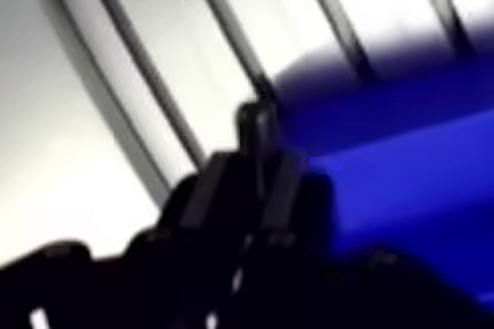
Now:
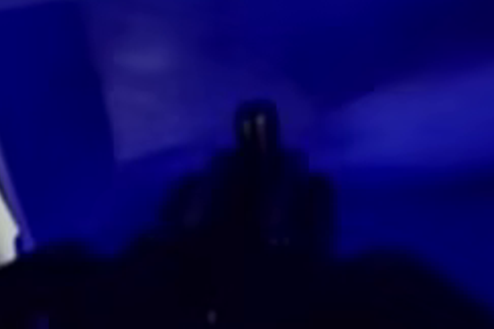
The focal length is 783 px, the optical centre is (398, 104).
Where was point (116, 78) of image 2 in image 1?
[337, 181]
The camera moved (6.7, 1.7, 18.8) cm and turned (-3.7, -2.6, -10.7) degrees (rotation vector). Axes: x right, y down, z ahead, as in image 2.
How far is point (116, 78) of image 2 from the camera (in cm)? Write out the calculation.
In image 1: (337, 181)
Lens distortion: too large to triangulate
Depth ≈ 22.5 cm
